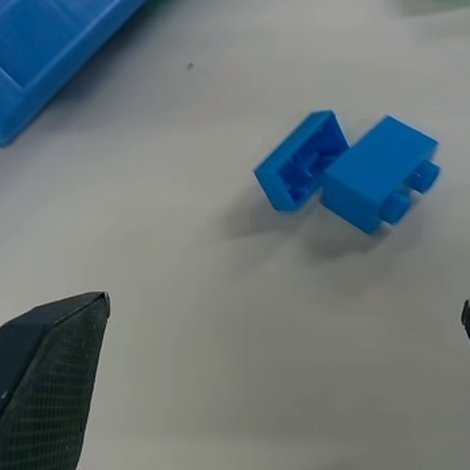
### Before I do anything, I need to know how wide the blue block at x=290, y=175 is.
Around 16mm

